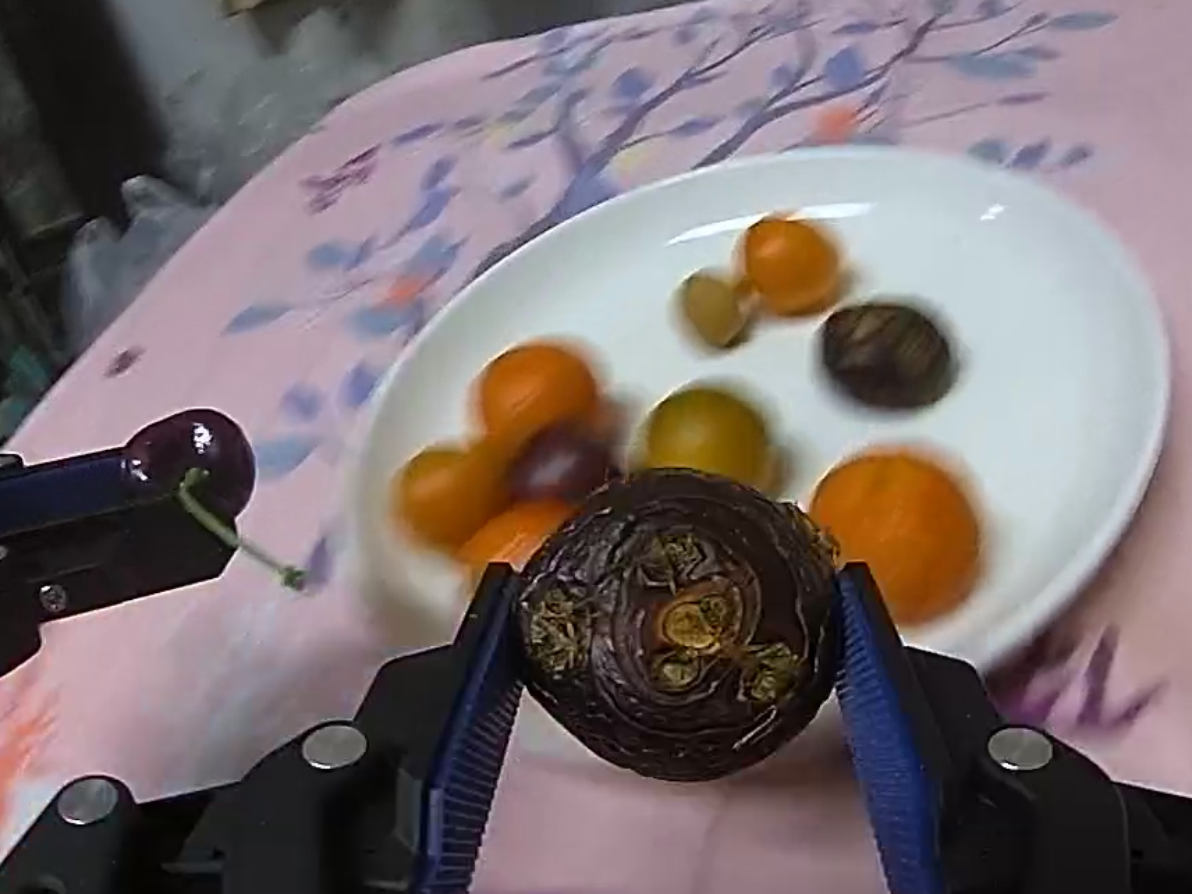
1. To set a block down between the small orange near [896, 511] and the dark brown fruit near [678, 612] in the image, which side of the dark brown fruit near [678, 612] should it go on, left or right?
right
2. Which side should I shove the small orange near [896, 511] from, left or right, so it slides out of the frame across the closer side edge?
left
